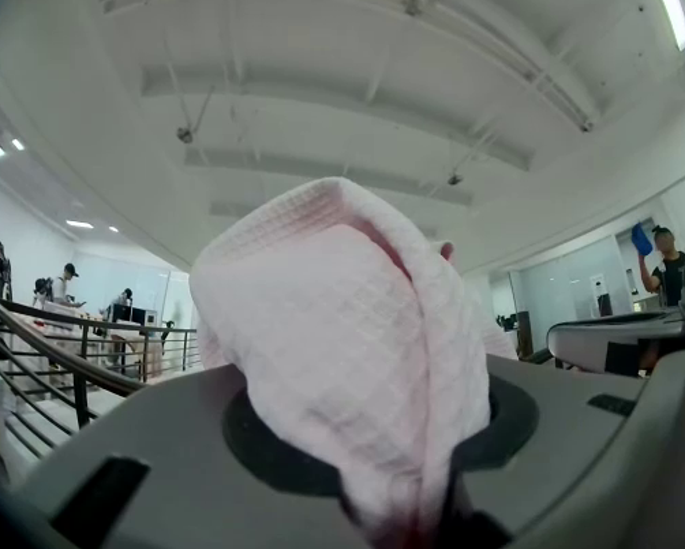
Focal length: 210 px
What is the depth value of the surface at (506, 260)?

10.0 feet

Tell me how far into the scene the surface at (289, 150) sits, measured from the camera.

9.0 feet

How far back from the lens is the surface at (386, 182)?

10.8 feet

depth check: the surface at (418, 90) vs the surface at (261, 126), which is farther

the surface at (261, 126)

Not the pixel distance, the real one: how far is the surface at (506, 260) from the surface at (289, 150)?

13.9 feet

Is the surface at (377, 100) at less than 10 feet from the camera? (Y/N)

Y

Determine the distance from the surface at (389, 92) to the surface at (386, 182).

5.6 feet

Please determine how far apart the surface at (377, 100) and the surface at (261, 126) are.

5.2 feet

